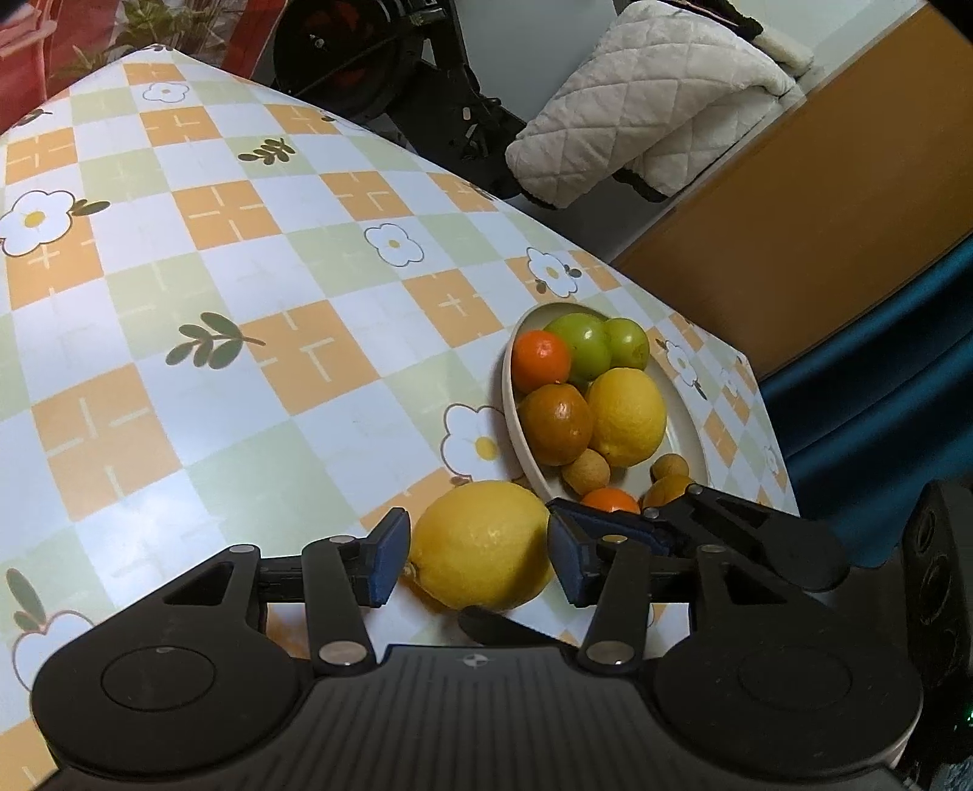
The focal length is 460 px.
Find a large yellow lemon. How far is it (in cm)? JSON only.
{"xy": [481, 539], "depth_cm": 16.0}
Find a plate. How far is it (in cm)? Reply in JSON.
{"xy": [680, 440], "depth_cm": 34.5}
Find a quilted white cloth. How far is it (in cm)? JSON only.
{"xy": [670, 86], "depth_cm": 53.5}
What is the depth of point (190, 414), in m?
0.166
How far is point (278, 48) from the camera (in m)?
0.855
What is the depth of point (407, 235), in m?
0.300
